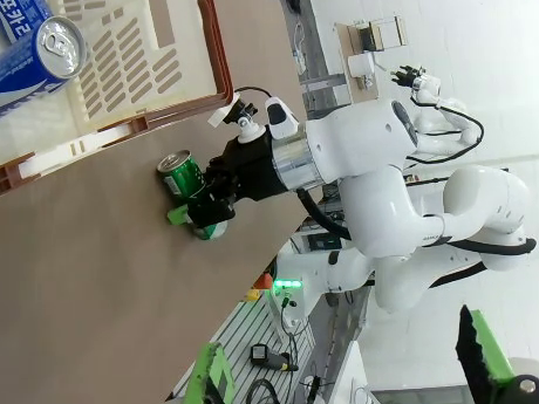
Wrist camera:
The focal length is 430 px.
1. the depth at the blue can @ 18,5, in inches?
11.2 in.
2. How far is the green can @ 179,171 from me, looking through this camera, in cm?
55.5 cm.
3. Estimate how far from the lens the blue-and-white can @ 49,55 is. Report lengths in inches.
9.8 in.
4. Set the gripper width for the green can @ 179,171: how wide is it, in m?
0.051 m.
